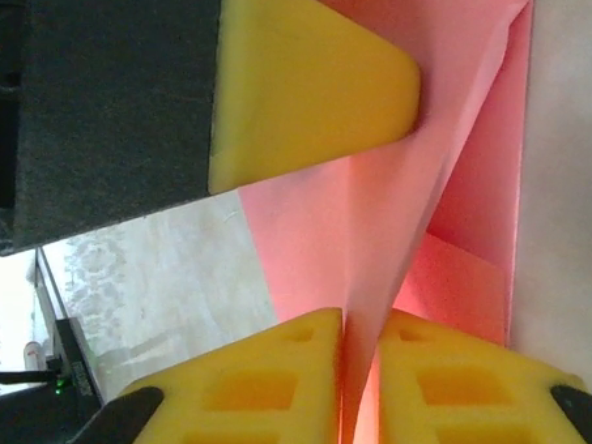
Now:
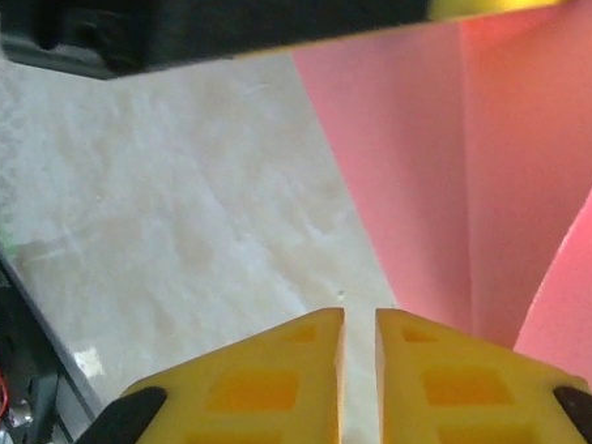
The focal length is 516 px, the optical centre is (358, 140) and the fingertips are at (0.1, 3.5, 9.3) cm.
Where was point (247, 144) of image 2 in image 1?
[228, 266]
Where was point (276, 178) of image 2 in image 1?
[248, 298]
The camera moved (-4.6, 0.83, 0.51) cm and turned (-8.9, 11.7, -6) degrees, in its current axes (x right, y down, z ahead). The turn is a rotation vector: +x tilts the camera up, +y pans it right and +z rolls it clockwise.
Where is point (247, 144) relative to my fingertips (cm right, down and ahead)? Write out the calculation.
In image 1: (228, 266)
Lens distortion: small
Corrected for the turn = (228, 266) rotated by (8.9, -11.7, 6) degrees = (104, 169)
Parallax in x = 104 − 247 = -143 px
Pixels from centre = 104 − 358 = -254 px
Depth = (focal length × move right − pixels from centre × move ahead) ÷ parallax = (516 × (-4.6) − (-254) × 0.51) ÷ (-143) = (-2373.6 − (-129.54)) ÷ (-143) = -2244.06 ÷ (-143) = 15.7 cm
Right of the camera = (x − centre x) × depth ÷ focal length = (247 − 358) × 15.7 ÷ 516 = -3.4 cm
Down from the camera = (y − centre y) × depth ÷ focal length = (144 − 140) × 15.7 ÷ 516 = 0.1 cm
From the fingertips = (right, down, depth) − fingertips = (-3.4, 0.1, 15.7) − (0.1, 3.5, 9.3) = (-3.5, -3.4, 6.4) cm
If I closed now, would that point be between the fingertips? no
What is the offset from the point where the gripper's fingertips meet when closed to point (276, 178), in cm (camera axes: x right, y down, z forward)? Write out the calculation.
In image 1: (248, 298)
Lens distortion: small
Corrected for the turn = (248, 298) rotated by (8.9, -11.7, 6) degrees = (124, 203)
Parallax in x = 124 − 276 = -152 px
Pixels from centre = 124 − 358 = -234 px
Depth = (focal length × move right − pixels from centre × move ahead) ÷ parallax = (516 × (-4.6) − (-234) × 0.51) ÷ (-152) = (-2373.6 − (-119.34)) ÷ (-152) = -2254.26 ÷ (-152) = 14.8 cm
Right of the camera = (x − centre x) × depth ÷ focal length = (276 − 358) × 14.8 ÷ 516 = -2.4 cm
Down from the camera = (y − centre y) × depth ÷ focal length = (178 − 140) × 14.8 ÷ 516 = 1.1 cm
From the fingertips = (right, down, depth) − fingertips = (-2.4, 1.1, 14.8) − (0.1, 3.5, 9.3) = (-2.5, -2.4, 5.5) cm
If I closed now, would that point be between the fingertips? no
